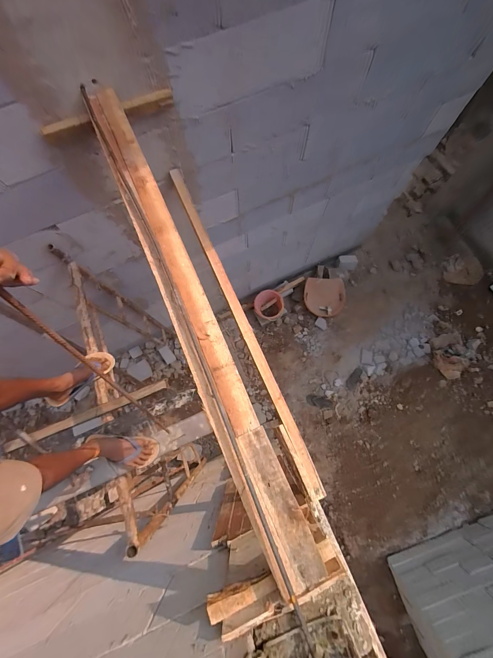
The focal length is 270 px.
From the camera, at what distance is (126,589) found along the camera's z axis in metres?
0.834

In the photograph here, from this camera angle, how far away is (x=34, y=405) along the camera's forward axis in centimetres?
113.3

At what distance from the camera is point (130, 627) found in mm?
630

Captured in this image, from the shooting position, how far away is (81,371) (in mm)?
1115

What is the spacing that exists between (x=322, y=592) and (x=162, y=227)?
2.759 ft

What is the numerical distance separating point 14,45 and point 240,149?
2.593 ft

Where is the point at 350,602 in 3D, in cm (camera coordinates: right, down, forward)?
(18.6, 48.8, 47.8)

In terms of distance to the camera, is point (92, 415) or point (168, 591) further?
point (92, 415)

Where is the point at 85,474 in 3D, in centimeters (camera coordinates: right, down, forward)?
(-61.7, 55.6, 102.2)

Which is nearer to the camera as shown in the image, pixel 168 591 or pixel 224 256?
pixel 168 591

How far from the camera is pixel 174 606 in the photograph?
2.115ft

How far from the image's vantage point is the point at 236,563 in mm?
672

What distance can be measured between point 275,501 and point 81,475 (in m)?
0.880

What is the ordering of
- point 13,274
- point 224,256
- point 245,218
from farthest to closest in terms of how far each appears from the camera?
1. point 224,256
2. point 245,218
3. point 13,274

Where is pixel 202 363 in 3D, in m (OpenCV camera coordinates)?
(-0.096, 0.075, 0.584)

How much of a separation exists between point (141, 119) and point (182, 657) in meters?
1.444

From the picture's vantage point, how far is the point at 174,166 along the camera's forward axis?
1.192 metres

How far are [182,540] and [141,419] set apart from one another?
1.628 feet

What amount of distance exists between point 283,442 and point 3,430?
1127 mm

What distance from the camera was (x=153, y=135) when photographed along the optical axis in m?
1.027

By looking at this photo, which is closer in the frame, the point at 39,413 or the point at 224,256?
the point at 39,413

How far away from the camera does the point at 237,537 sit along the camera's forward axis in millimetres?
779

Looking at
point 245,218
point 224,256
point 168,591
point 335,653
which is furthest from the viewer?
point 224,256
